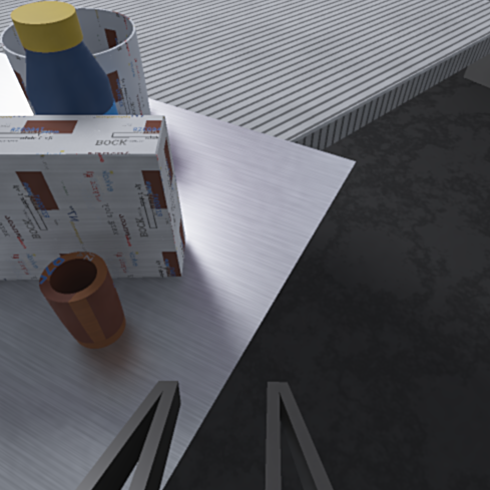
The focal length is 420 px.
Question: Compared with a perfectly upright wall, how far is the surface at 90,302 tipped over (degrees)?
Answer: 0 degrees

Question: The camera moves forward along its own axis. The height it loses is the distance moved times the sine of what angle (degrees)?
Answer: 48 degrees

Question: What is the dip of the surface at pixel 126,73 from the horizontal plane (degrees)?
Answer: 89 degrees

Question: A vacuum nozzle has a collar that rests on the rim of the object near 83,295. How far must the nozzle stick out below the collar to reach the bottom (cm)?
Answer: 3.8 cm

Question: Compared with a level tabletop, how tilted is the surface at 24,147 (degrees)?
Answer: 0 degrees

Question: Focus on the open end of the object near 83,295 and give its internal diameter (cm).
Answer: 2.1 cm

